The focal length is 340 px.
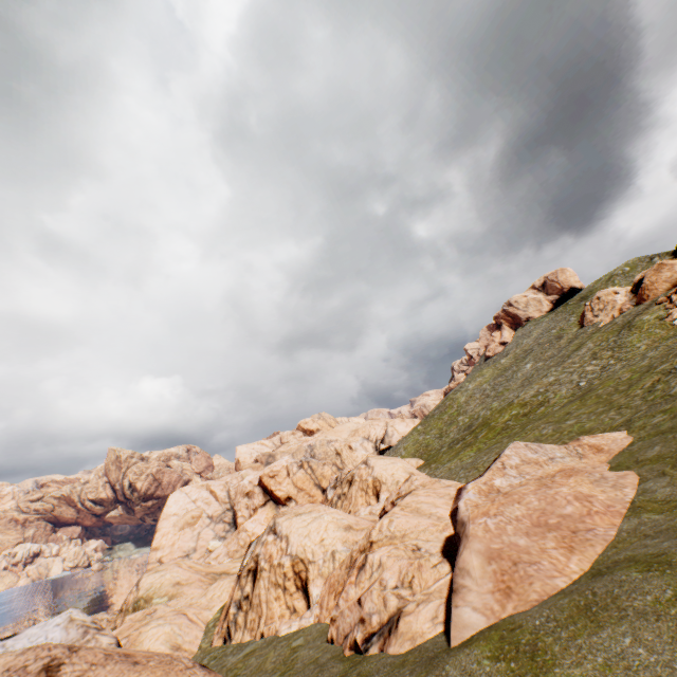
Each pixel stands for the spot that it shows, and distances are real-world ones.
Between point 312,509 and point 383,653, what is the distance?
1639 cm

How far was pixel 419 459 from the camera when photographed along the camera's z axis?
61.1 meters

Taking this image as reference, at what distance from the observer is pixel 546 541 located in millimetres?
9391

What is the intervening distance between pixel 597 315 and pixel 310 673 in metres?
81.4

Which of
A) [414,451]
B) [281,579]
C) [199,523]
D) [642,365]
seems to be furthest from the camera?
[199,523]

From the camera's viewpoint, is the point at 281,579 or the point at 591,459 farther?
the point at 281,579

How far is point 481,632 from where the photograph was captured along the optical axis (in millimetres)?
6805

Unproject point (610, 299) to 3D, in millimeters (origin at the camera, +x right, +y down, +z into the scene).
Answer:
(54870, -7778, 68188)

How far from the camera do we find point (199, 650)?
23.3m

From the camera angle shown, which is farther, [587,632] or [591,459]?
[591,459]

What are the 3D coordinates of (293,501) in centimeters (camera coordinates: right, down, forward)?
(-953, 3464, 7175)

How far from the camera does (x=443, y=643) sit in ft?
25.4

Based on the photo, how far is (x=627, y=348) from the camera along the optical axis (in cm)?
4422

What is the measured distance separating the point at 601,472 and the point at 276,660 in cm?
1565

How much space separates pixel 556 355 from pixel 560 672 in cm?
7273

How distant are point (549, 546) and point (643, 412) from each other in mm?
17149

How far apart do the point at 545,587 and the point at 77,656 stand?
16005 mm

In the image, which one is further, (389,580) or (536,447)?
(536,447)

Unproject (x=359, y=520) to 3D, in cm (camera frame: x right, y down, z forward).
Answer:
(149, 1315, 2439)

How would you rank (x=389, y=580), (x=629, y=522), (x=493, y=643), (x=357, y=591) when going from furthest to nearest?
1. (x=357, y=591)
2. (x=389, y=580)
3. (x=629, y=522)
4. (x=493, y=643)

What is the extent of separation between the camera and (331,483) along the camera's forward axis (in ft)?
189

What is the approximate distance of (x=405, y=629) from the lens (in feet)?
31.4

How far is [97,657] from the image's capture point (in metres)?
12.6
